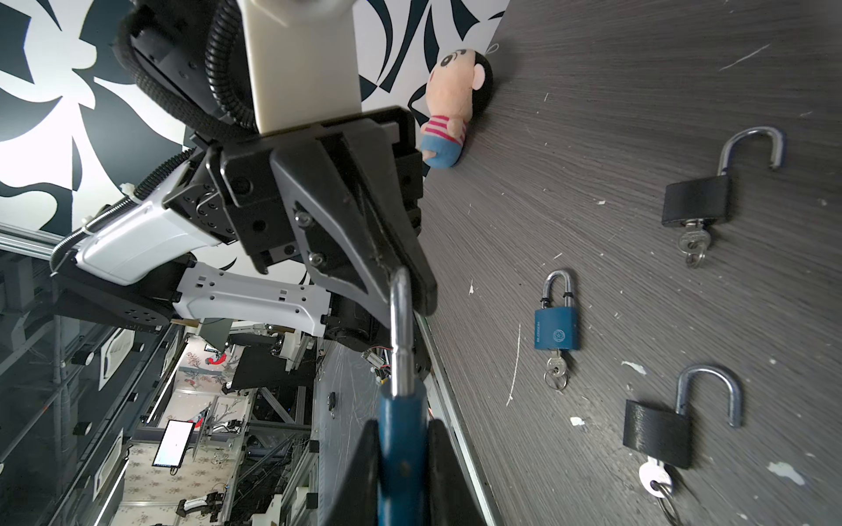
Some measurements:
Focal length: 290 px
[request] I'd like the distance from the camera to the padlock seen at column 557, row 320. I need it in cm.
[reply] 25.9
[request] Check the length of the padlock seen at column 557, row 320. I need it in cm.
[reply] 7.4
